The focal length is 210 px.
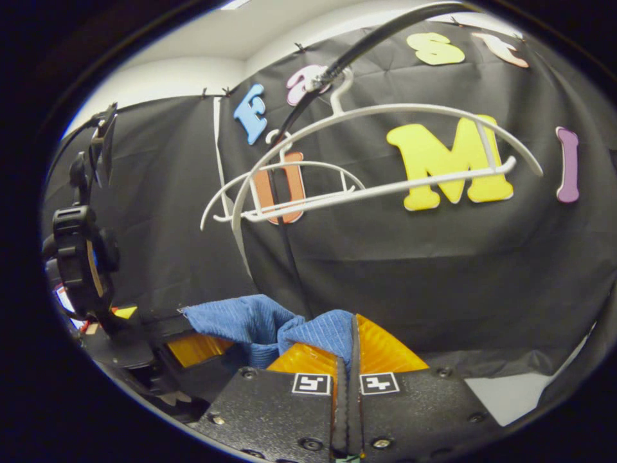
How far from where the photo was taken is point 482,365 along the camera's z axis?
1.796 ft

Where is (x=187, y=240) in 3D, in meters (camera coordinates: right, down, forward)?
(-0.640, 0.049, 0.936)

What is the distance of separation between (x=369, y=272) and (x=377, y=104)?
2.298ft

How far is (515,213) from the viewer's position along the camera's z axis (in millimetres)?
366

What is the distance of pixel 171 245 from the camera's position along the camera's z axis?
38.19 inches

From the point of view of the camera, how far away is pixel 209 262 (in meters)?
0.946

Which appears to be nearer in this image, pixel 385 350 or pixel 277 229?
pixel 385 350

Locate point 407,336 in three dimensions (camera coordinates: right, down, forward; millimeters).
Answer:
(409, 524, 703)

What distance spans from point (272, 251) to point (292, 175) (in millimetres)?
430

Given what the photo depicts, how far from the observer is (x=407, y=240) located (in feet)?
2.022

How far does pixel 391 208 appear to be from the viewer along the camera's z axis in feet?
2.055

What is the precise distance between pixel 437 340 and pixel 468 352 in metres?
0.278

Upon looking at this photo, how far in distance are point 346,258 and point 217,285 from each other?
0.683m

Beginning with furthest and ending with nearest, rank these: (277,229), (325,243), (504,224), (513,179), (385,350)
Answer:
(277,229) → (325,243) → (504,224) → (513,179) → (385,350)

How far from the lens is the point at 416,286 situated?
24.74 inches

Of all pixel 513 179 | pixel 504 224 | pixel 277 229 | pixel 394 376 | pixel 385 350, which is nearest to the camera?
pixel 394 376

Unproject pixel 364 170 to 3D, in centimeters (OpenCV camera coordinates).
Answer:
(18.2, -23.6, 65.0)

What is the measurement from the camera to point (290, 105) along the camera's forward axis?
74.1cm

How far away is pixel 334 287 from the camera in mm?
827

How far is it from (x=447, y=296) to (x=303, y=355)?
72.1 cm

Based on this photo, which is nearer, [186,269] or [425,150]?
[425,150]

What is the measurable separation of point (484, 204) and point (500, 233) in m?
0.121
